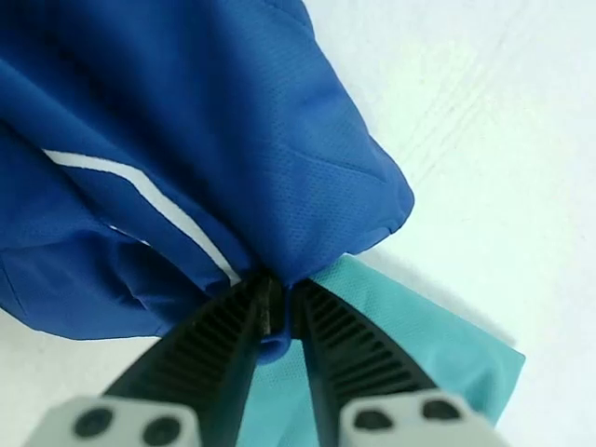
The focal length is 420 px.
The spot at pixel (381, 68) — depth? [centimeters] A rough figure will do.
~19 cm
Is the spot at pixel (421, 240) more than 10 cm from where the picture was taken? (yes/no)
Yes
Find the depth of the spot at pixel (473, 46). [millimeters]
~199 mm
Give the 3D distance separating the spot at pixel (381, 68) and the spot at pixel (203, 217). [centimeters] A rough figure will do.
~11 cm
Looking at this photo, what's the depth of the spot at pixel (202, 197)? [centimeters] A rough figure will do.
~15 cm
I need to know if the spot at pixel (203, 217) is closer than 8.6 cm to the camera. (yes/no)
No
